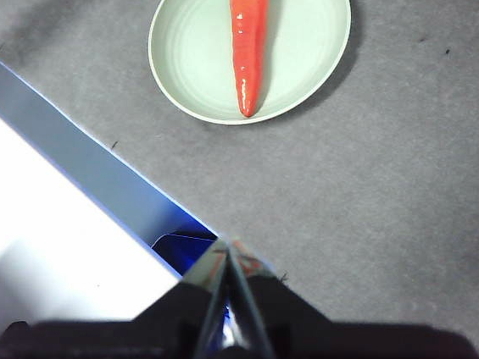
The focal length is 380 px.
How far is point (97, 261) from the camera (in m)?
0.371
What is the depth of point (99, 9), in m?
0.453
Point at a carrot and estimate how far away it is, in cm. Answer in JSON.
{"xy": [248, 39], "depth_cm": 36.1}
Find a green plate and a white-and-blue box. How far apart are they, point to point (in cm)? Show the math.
Green plate: at (307, 64), depth ≈ 36.6 cm
White-and-blue box: at (52, 234), depth ≈ 38.8 cm
Gap in the image plane ≈ 30.2 cm
Depth gap = 38.8 − 36.6 = 2.2 cm
Distance = √(gap in the image plane² + depth gap²) = √(30.2² + 2.2²) = 30.3 cm
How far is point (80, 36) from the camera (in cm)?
44.9
